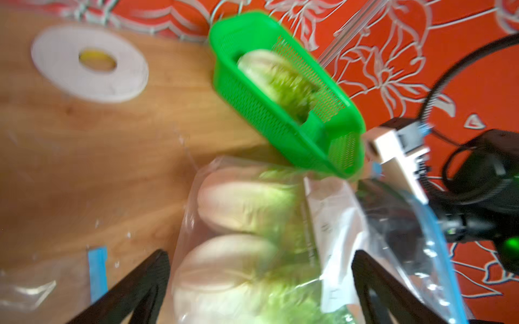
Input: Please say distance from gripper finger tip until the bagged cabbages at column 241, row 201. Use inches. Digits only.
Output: 4.5
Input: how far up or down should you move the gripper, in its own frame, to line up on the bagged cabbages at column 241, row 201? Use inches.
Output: down: 1.9
